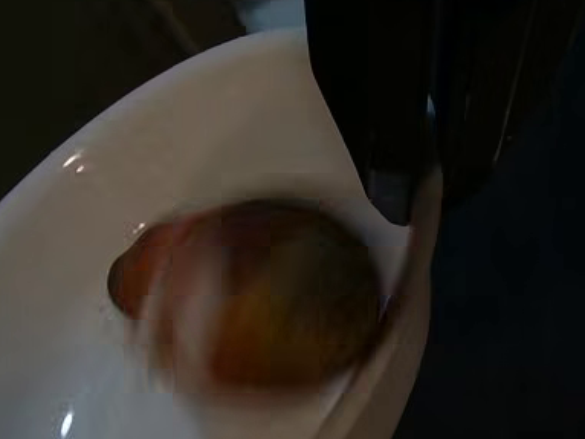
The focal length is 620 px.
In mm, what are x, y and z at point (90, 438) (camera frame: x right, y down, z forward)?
(-57, 62, 181)

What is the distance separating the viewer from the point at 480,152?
77 millimetres

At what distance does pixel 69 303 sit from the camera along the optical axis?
0.205 meters

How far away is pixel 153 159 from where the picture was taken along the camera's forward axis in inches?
7.79

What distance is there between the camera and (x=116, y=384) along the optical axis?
0.187 metres

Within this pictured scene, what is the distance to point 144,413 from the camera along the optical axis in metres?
0.175

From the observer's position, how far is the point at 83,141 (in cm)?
20.1

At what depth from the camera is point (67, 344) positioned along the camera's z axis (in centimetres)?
20.0

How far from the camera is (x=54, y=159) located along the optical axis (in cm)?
20.3

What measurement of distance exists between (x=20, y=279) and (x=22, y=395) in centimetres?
3.5

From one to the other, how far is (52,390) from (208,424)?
2.34 inches

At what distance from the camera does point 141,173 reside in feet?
0.657

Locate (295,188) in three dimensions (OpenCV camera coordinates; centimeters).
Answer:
(0.1, -0.8, 17.3)

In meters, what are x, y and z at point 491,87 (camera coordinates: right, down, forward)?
(0.022, -0.015, 0.069)

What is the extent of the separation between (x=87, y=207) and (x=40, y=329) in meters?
0.041
